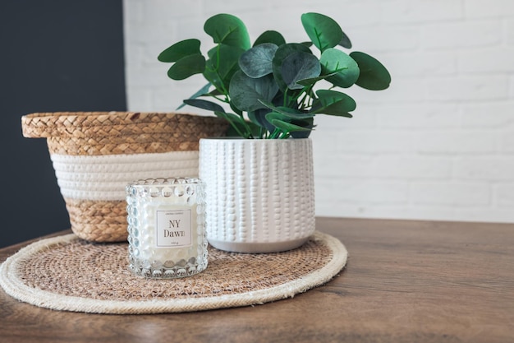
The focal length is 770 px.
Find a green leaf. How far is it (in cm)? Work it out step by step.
Pixel: (287, 111)
Opposite edges: (259, 101), (312, 117)
Size in pixels = √((312 - 259)² + (117 - 101)²) = 55 px
True size ≈ 5.8 cm
Distance from the camera = focal length × true size / size in pixels = 770 × 5.8 / 55 = 81.2 cm
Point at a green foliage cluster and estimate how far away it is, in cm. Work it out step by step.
Pixel: (274, 76)
Opposite edges: (167, 72), (389, 81)
Size in pixels = √((389 - 167)² + (81 - 72)²) = 222 px
True size ≈ 23.9 cm
Distance from the camera = focal length × true size / size in pixels = 770 × 23.9 / 222 = 82.9 cm
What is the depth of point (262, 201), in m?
0.84
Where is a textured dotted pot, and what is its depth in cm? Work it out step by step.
Pixel: (258, 193)
Opposite edges: (221, 138), (294, 247)
Size in pixels = √((294 - 221)² + (247 - 138)²) = 131 px
True size ≈ 14.3 cm
Distance from the camera = focal length × true size / size in pixels = 770 × 14.3 / 131 = 84.1 cm
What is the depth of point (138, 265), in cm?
76.5
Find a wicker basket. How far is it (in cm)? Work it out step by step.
Pixel: (115, 159)
Opposite edges: (57, 176), (227, 127)
Size in pixels = √((227 - 57)² + (176 - 127)²) = 177 px
True size ≈ 20.5 cm
Distance from the camera = focal length × true size / size in pixels = 770 × 20.5 / 177 = 89.2 cm
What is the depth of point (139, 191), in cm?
77.0
